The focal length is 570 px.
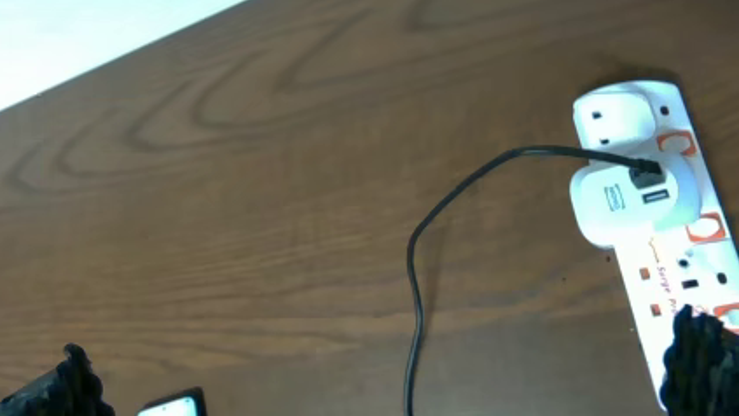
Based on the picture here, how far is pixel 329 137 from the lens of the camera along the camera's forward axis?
49.4cm

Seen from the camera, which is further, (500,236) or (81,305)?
(81,305)

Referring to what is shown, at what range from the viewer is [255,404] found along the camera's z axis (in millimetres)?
479

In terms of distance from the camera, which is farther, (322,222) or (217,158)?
(217,158)

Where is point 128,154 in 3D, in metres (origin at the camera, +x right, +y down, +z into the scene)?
(-0.256, -0.057, 0.597)

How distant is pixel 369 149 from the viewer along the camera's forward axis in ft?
1.556

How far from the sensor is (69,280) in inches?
23.74

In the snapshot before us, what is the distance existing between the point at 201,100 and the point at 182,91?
0.030 metres

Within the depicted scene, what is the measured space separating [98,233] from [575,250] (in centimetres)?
47.3

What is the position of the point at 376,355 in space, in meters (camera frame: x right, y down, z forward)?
(0.005, 0.113, 0.441)

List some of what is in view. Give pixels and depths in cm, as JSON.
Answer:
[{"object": "white adapter", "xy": [615, 198], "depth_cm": 33.1}]

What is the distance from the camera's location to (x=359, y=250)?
46.2cm

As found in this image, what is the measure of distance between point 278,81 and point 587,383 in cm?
36.1

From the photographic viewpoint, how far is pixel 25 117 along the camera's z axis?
0.689 metres

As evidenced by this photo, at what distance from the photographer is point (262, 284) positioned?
49.7cm

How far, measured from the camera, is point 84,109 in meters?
0.642

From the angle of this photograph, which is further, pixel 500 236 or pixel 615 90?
pixel 500 236

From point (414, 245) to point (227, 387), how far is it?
20.7 centimetres
